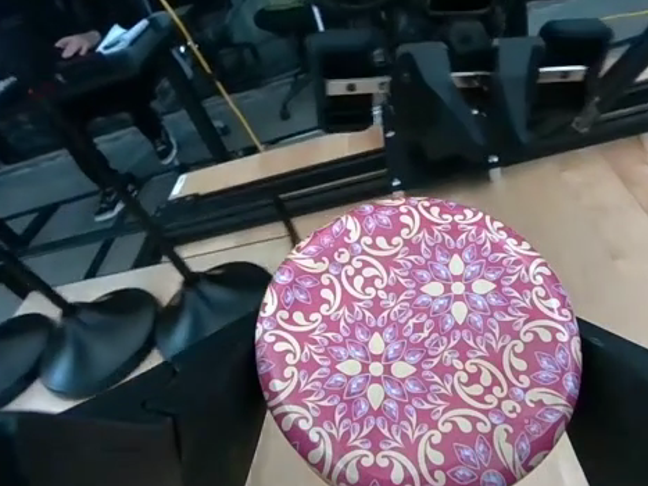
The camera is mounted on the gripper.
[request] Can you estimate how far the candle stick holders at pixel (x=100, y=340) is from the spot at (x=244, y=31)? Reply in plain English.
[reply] In the real scene, the spot at (x=244, y=31) and the candle stick holders at pixel (x=100, y=340) are separated by 325.2 cm, point to point.
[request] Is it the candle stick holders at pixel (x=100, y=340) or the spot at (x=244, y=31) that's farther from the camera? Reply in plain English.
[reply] In this photo, of the candle stick holders at pixel (x=100, y=340) and the spot at (x=244, y=31), the more distant one is the spot at (x=244, y=31).
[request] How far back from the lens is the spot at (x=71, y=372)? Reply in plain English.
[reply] Along the camera's viewing axis, the spot at (x=71, y=372) is 24.0 cm out.
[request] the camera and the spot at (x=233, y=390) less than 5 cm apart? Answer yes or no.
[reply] No
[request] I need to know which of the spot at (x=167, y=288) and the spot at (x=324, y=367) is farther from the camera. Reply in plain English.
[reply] Of the pair the spot at (x=167, y=288) and the spot at (x=324, y=367), the one farther out is the spot at (x=167, y=288).
